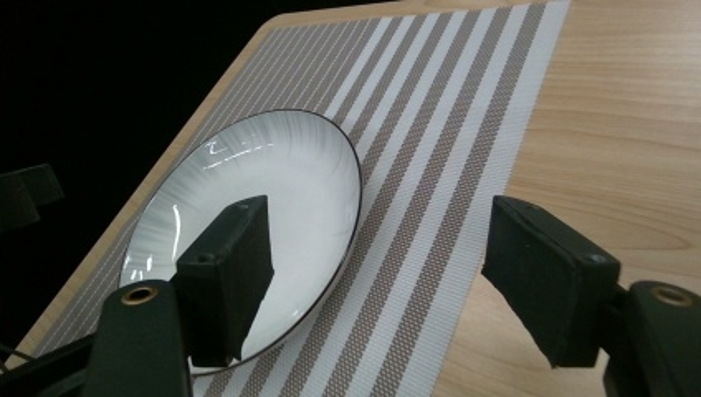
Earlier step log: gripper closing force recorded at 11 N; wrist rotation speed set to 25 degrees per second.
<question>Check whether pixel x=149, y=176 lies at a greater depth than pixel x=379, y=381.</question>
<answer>Yep</answer>
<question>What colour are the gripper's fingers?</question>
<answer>Black.</answer>
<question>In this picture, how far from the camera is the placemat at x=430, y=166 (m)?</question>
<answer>0.22 meters</answer>
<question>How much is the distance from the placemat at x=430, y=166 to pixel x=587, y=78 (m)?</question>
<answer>0.10 meters</answer>
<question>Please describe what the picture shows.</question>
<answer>A white plate with a dark rim rests on a striped placemat on a wooden table, with two black gripper fingers in the foreground.</answer>
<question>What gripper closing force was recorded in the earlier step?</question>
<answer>11 N.</answer>
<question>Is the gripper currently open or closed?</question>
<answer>The gripper is open.</answer>
